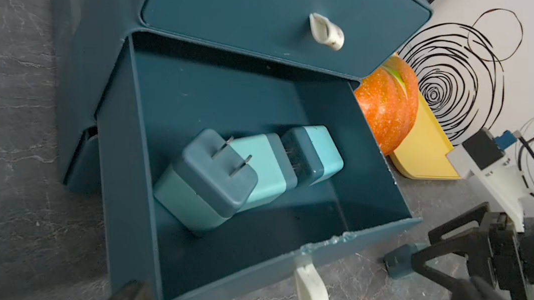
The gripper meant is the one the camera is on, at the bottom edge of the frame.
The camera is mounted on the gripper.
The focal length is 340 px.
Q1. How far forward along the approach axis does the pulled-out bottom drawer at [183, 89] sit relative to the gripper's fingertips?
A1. 16.0 centimeters.

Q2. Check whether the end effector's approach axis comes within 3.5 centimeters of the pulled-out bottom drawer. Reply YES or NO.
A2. NO.

